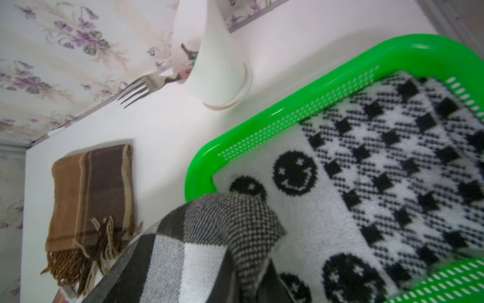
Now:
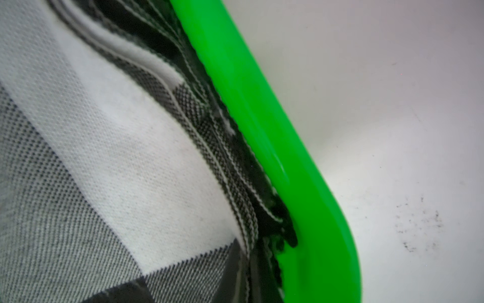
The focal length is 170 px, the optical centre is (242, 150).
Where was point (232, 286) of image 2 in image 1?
on the gripper
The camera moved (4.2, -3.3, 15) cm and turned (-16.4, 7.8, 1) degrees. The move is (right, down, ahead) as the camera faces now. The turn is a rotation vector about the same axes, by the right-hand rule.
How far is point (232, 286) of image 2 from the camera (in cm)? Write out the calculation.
In image 1: it moves with the camera, so can't triangulate
Estimated depth ≈ 6.4 cm
